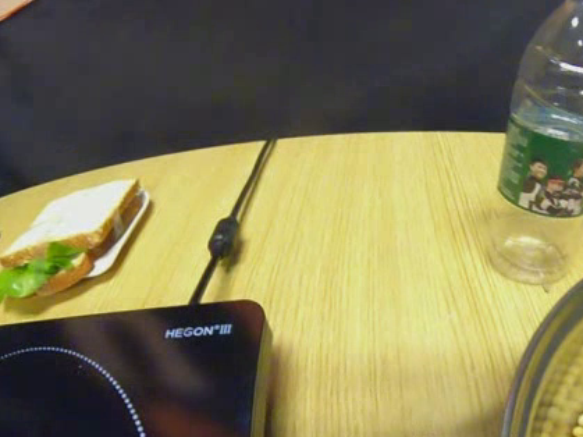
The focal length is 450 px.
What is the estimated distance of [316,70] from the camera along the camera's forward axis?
0.490 m

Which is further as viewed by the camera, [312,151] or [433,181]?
[312,151]

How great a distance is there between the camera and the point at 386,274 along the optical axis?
0.290m

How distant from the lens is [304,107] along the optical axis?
1.714ft

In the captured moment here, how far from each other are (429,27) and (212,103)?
0.870 ft

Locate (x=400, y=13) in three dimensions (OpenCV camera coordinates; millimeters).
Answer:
(84, -254, 419)

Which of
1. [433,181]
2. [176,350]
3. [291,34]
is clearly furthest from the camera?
[291,34]

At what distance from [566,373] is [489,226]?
0.624 feet

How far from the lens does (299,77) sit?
50.0 cm

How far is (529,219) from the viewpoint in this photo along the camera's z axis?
23.2 centimetres

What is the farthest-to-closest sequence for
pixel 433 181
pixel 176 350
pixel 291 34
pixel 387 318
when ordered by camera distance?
pixel 291 34 → pixel 433 181 → pixel 387 318 → pixel 176 350

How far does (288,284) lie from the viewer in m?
0.296

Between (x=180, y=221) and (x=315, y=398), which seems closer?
(x=315, y=398)

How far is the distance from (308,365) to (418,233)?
149 millimetres

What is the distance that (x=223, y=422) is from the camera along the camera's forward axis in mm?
159

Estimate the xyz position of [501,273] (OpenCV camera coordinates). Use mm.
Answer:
(139, 40, 265)

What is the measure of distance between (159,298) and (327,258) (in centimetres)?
12.7

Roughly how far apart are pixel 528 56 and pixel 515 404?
19.8 cm

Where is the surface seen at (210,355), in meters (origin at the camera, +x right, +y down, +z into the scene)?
(-0.040, 0.066, 0.192)

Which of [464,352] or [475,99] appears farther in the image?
[475,99]

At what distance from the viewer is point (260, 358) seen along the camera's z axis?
0.191 m

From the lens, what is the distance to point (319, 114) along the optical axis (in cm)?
52.3

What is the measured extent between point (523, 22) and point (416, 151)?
19.5 cm
